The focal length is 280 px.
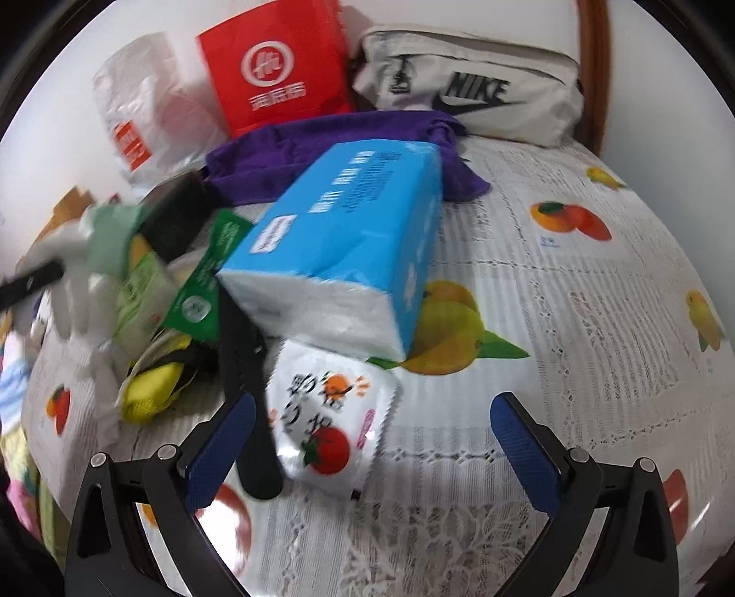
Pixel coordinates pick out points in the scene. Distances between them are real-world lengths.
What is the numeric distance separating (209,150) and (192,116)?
0.08 m

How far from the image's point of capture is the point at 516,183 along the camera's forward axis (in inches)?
9.36

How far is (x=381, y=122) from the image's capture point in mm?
347

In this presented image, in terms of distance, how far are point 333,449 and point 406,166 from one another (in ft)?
0.51

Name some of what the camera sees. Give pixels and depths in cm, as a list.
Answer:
- white tomato-print sachet (331,423): 12.0 cm
- blue tissue pack (340,239): 11.6 cm
- black strap (261,452): 11.0 cm

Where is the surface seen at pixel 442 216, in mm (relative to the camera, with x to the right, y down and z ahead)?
(55, -77, 213)

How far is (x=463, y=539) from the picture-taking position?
0.273 feet

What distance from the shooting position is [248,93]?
33.5 centimetres

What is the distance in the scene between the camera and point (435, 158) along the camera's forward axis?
0.17 m

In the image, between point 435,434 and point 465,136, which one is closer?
point 435,434

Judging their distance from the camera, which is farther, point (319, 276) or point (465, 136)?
point (465, 136)

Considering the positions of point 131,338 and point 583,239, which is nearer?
point 131,338

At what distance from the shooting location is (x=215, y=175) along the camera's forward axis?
0.33 meters

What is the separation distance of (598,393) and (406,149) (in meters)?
0.19

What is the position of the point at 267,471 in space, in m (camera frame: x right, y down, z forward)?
(-0.048, 0.071, 0.106)

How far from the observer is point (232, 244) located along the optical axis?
178mm

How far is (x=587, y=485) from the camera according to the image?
0.05m

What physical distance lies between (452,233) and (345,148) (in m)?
0.10
